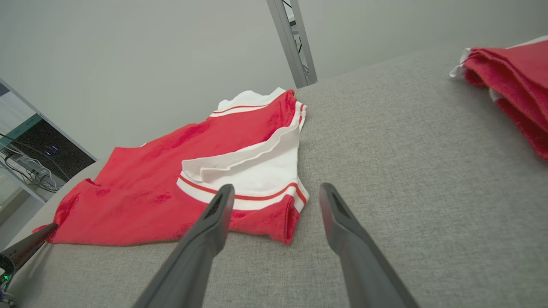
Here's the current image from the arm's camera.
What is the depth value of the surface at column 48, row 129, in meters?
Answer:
1.116 meters.
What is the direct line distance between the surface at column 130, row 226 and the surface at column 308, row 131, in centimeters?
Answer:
23.0 centimeters.
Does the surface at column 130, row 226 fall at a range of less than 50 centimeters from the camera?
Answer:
Yes.
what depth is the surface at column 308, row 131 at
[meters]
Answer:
0.242 meters.
